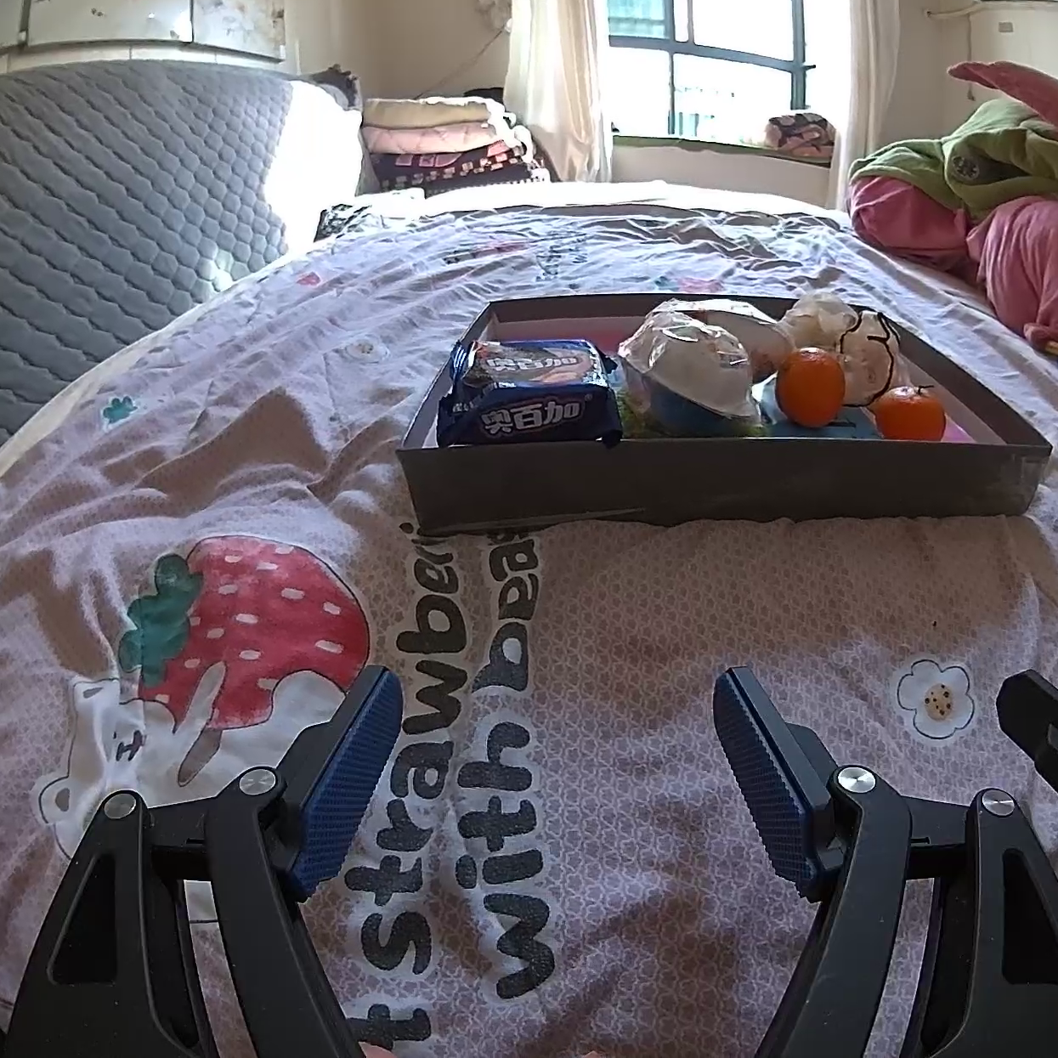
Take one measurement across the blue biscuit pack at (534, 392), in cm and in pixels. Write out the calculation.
True size ~ 5.9 cm
Edges: (446, 393), (613, 392)
Size in pixels = sqrt((613 - 446)**2 + (393 - 392)**2) = 167 px
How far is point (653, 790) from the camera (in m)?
0.12
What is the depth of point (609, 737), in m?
0.14
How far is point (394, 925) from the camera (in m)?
0.09
